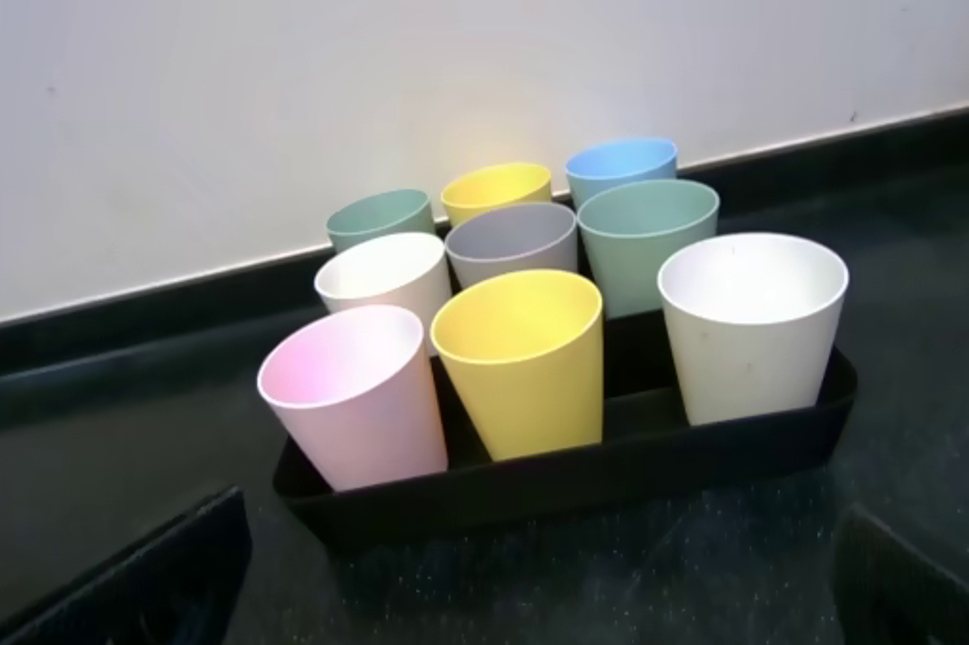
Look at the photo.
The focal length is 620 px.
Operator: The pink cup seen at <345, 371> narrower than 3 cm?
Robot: No
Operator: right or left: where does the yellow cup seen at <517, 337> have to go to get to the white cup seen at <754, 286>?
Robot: Right
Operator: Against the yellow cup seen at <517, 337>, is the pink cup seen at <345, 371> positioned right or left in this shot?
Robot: Left
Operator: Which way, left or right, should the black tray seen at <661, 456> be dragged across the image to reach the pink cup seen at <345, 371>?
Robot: Left
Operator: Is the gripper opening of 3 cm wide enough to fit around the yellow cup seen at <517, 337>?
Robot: No
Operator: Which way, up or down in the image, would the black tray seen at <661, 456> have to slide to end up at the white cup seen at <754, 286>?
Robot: Up
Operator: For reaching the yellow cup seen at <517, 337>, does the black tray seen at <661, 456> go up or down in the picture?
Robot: Up
